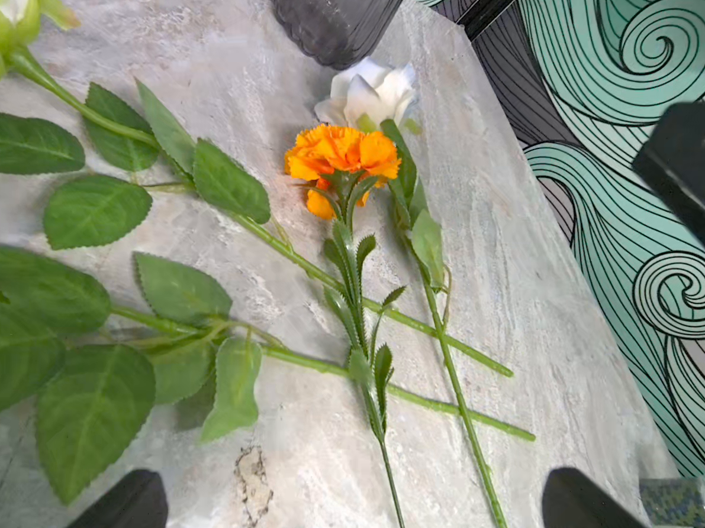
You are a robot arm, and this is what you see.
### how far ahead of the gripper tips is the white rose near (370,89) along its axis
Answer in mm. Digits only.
247

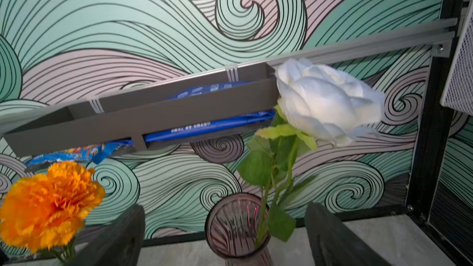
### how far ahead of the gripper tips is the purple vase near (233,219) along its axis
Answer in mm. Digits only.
124

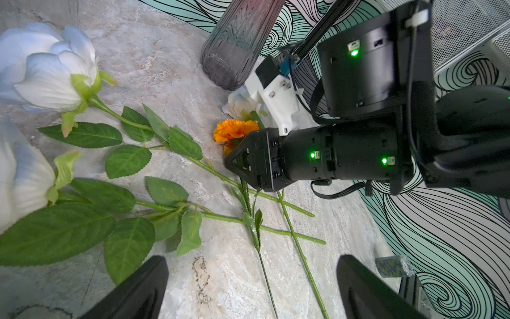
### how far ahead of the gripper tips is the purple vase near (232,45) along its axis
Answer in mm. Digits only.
312

